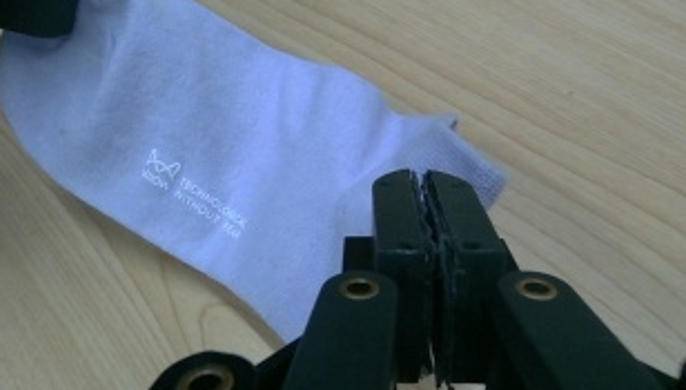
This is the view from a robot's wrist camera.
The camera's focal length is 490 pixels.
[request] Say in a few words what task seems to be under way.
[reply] Handling or folding a sock
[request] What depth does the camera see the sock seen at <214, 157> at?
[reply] ~0.179m
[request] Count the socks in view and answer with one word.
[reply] One
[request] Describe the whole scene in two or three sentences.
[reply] A pale lavender sock with white printing lies on a light wood-grain surface. A black gripper with its jaws close together reaches in from the bottom of the view, in front of part of the sock. Another dark object covers the sock's end at the top left.
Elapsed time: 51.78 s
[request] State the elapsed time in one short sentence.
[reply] The elapsed time is 51.78 s.
